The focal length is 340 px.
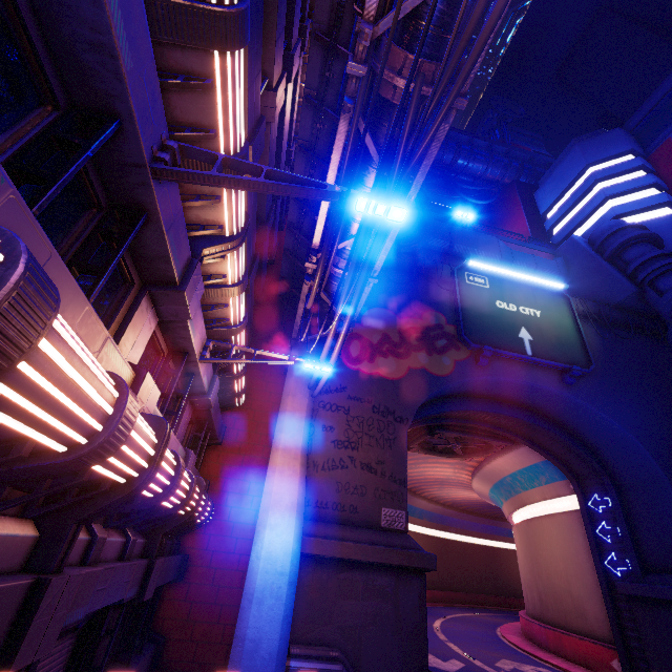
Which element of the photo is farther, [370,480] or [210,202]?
[370,480]

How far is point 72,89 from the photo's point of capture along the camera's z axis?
3.19 meters

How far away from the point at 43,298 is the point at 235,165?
10.8 ft

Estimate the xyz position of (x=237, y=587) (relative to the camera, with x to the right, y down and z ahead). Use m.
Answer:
(-3.50, 8.98, 11.99)

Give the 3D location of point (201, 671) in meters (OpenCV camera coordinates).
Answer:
(-4.30, 10.69, 10.71)

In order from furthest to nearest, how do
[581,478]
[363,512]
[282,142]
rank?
[581,478] > [282,142] > [363,512]

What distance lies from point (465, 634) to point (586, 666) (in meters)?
8.53

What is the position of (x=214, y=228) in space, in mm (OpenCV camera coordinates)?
(-2388, -2120, 6617)

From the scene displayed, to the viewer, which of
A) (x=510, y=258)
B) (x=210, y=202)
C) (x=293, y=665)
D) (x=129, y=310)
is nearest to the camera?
(x=129, y=310)

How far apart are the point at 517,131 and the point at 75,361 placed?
6191 cm

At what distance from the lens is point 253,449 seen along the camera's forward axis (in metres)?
14.5

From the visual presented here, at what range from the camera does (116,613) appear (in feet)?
24.1

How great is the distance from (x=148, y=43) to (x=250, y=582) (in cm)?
941

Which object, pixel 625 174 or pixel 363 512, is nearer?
pixel 363 512

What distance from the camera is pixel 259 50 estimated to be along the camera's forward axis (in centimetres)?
760

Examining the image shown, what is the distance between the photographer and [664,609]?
48.4ft

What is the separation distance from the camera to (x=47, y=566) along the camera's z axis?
12.3 feet

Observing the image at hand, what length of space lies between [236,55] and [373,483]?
42.4 ft

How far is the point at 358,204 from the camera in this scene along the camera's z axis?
4.61m

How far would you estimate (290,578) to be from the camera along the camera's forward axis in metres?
7.64

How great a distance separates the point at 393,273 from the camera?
62.7 feet

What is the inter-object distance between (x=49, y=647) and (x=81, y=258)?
14.4 feet

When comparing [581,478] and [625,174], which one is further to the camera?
[625,174]
